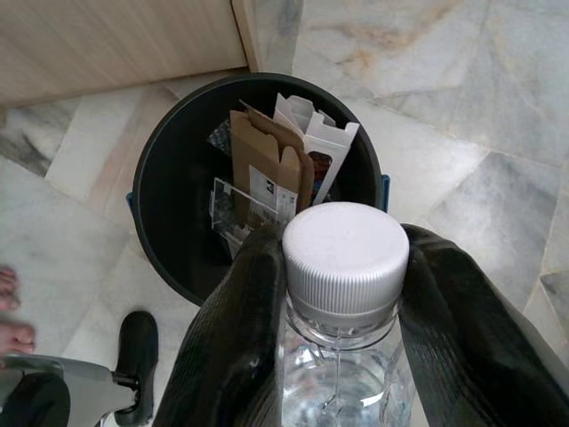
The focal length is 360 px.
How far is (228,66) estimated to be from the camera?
64.1 cm

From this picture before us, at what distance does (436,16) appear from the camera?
2.460 feet

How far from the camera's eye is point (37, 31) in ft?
1.65

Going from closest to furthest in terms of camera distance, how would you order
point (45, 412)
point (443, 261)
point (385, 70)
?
point (443, 261) < point (45, 412) < point (385, 70)

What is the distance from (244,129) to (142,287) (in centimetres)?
38.5

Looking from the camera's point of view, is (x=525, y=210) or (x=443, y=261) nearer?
(x=443, y=261)

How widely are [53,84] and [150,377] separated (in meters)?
0.54

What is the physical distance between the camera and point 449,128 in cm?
70.4

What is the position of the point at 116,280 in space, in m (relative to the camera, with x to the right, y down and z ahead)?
(-0.320, 0.130, 0.687)

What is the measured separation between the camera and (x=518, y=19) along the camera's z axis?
0.74 metres

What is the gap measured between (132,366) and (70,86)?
1.657ft

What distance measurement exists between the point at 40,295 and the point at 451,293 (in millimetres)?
821

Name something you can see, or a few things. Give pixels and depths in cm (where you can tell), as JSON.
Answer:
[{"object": "black rubbish bin", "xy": [169, 177], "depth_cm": 47.7}, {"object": "clear plastic water bottle", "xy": [342, 293]}, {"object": "marble floor", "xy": [461, 97], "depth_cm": 71.4}]

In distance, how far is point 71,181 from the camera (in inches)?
28.88

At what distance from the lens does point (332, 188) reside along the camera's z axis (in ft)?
1.65

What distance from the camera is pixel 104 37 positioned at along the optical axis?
20.81 inches

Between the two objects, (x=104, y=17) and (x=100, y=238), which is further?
(x=100, y=238)

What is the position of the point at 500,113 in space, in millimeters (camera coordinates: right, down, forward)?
(426, -195, 704)
